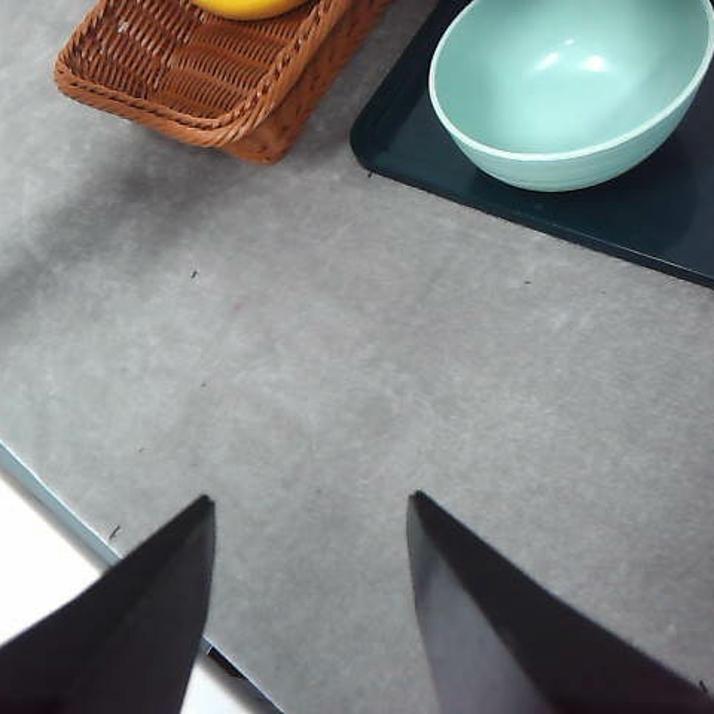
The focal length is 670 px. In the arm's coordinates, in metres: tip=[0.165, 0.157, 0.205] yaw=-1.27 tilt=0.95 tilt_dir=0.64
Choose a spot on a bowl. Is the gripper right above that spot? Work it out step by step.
Bowl: pixel (571, 89)
Going straight down, the gripper lands at: (501, 633)
Gap right in the picture ≈ 0.073 m
Gap up in the picture ≈ 0.262 m
Picture right, in the arm's axes = (cos(yaw), sin(yaw)) = (cos(-1.27), sin(-1.27)) = (0.296, -0.955)
Picture up, in the arm's axes = (-sin(yaw), cos(yaw)) = (0.955, 0.296)
Move = gap right × picture right + gap up × picture up = 0.073 × (0.296, -0.955) + 0.262 × (0.955, 0.296) = (0.272, 0.008) m
New position = tip + move = (0.165, 0.157) + (0.272, 0.008) = (0.437, 0.165) m
Distance to move = √(0.272² + 0.008²) = 0.272 m
Lined up (within 0.02 m)? 0.272 ≥ 0.02, so no
